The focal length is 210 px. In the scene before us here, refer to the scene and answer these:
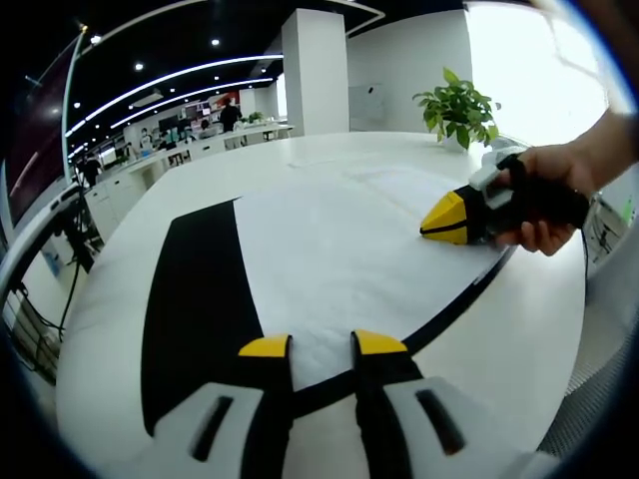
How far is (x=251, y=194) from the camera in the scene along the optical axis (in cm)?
33.7

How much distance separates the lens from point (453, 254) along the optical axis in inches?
6.54

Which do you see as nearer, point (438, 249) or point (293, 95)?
point (438, 249)

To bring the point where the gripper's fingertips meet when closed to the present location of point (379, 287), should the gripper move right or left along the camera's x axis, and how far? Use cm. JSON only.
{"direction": "right", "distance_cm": 4.0}

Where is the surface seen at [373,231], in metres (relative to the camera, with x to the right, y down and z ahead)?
(0.053, -0.008, 0.210)

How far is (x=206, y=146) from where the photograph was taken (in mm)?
1824

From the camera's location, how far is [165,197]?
0.405 meters

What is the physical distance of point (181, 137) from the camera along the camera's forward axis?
393.6 cm

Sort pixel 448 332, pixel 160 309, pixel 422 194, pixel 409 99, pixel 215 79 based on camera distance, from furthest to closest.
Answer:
1. pixel 215 79
2. pixel 409 99
3. pixel 422 194
4. pixel 160 309
5. pixel 448 332

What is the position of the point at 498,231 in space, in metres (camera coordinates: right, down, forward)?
(0.161, -0.007, 0.141)

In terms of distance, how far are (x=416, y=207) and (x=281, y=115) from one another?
666.4cm

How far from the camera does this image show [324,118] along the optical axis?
8.476 feet

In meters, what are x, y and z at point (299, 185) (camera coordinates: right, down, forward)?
(-0.038, -0.090, 0.340)

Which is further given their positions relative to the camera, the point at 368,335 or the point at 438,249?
the point at 438,249

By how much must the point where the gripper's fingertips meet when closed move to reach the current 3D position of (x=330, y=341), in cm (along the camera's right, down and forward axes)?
(0.2, 0.5, 0.3)

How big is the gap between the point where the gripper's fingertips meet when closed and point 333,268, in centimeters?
6.6

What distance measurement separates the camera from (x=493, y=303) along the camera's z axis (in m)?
0.126

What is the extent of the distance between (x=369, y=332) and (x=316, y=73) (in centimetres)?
306.1

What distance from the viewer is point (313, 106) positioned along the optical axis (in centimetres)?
241.7

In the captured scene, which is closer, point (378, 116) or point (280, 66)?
point (378, 116)

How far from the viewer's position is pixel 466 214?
0.509ft

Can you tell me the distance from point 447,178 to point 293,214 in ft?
1.132

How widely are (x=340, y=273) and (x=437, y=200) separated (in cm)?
19.0

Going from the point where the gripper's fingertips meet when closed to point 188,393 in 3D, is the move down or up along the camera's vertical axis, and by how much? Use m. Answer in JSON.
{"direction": "down", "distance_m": 0.039}

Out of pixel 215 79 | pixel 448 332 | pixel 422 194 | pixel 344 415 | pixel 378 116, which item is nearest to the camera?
pixel 344 415

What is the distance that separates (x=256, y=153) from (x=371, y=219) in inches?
24.38

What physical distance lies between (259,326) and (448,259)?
0.541ft
